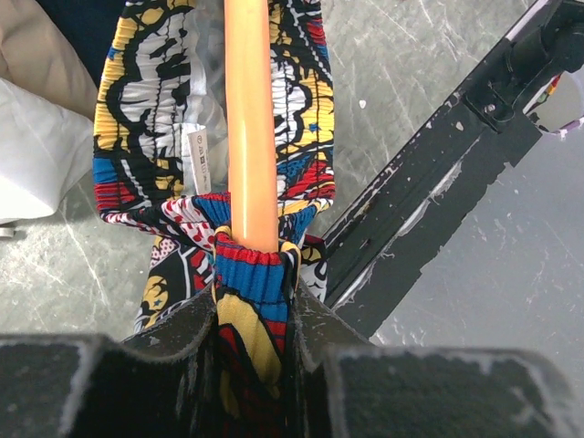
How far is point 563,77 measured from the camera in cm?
54.2

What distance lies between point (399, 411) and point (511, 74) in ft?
1.90

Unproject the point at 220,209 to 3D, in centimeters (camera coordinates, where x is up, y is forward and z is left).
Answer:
(0.3, 12.9, 2.4)

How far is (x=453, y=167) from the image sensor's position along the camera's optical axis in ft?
1.62

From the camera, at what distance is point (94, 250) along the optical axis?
0.41 meters

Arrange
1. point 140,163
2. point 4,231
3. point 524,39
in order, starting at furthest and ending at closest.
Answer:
point 524,39 → point 4,231 → point 140,163

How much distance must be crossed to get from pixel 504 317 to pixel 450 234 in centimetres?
12.1

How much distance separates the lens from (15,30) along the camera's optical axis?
0.797ft

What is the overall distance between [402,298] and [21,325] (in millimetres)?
411

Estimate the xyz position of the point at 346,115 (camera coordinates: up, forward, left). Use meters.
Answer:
(0.125, 0.479, -0.066)

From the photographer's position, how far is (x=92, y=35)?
1.080ft

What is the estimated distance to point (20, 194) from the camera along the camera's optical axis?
33.0 cm

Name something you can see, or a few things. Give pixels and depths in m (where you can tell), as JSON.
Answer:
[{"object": "hanger bar", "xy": [251, 137]}, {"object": "shorts", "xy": [133, 137], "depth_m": 0.185}]

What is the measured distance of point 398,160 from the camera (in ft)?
1.59

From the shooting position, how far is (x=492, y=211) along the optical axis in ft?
1.63

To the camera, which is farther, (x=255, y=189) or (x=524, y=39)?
(x=524, y=39)

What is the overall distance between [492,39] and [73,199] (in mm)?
560

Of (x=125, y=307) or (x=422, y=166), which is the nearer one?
(x=125, y=307)
